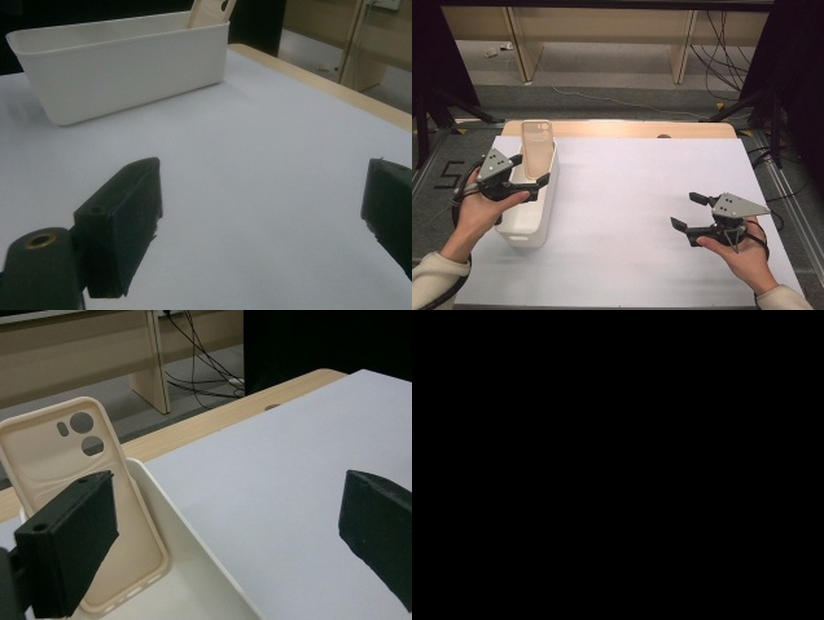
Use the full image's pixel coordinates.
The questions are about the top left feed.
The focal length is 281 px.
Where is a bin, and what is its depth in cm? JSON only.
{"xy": [125, 64], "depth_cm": 34.7}
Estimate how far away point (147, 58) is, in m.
0.361
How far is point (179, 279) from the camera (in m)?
0.205
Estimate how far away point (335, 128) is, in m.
0.376
